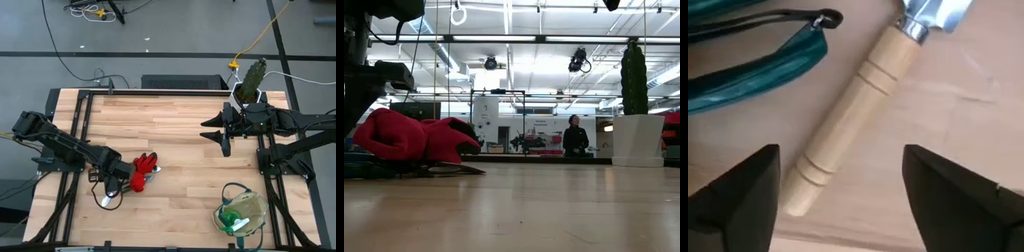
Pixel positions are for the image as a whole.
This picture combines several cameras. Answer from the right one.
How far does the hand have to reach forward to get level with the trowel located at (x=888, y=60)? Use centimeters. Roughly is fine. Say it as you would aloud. four centimetres
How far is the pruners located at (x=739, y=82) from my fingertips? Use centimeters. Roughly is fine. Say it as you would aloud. five centimetres
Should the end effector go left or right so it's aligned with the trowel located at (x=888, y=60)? right
